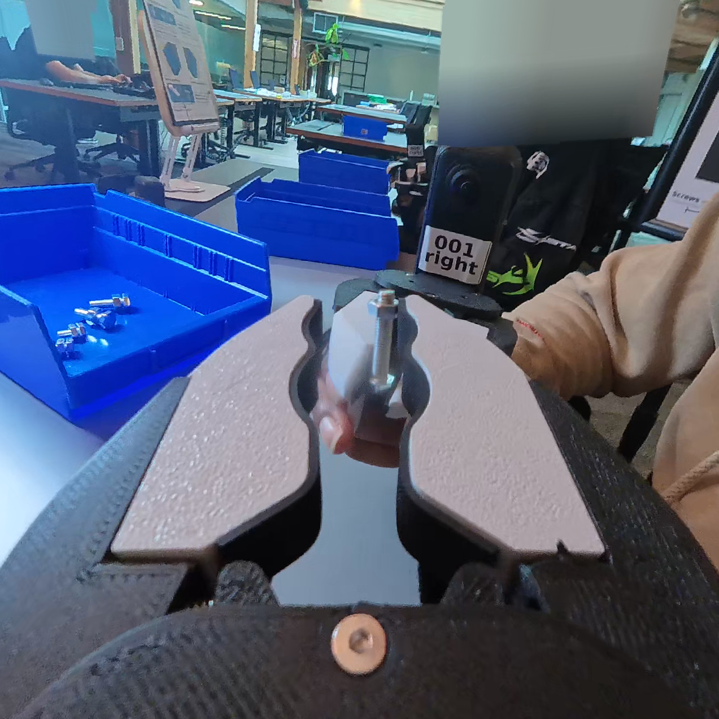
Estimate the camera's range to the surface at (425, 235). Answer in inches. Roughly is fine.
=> 10
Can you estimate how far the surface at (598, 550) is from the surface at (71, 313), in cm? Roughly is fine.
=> 53
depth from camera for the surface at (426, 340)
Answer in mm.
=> 106
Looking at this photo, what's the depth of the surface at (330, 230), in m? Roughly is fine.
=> 0.78
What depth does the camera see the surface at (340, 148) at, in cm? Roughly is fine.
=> 284
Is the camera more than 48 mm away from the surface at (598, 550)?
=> Yes.
